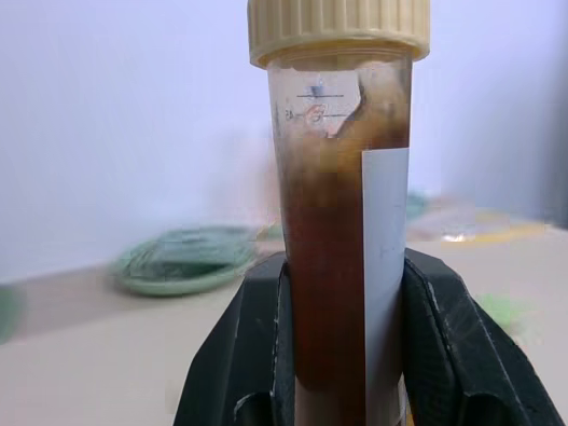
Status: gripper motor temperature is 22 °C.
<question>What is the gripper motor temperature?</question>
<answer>The gripper motor temperature is 22 °C.</answer>
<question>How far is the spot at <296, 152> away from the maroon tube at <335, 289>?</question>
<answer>2.6 cm</answer>
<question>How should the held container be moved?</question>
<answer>Keep it upright with a steady, gentle grip so the contents don't get shaken or spilled.</answer>
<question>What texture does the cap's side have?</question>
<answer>Vertical ridges</answer>
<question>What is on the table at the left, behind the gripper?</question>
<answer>It looks like a shallow green dish with some greenish items in it.</answer>
